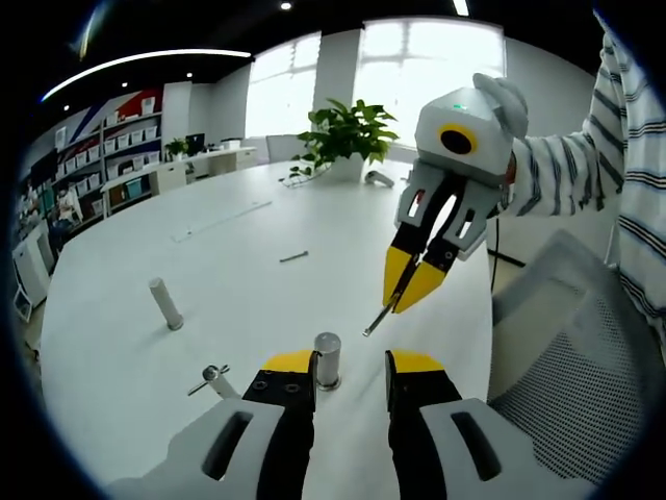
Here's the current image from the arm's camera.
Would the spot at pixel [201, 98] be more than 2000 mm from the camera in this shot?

Yes.

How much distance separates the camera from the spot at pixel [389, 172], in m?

Around 1.212 m.

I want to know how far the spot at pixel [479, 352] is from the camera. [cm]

Around 21.4 cm.

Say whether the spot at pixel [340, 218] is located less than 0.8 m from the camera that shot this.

Yes.

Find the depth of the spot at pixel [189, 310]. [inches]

Around 8.9 in.

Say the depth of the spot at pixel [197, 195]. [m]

Around 0.652 m.

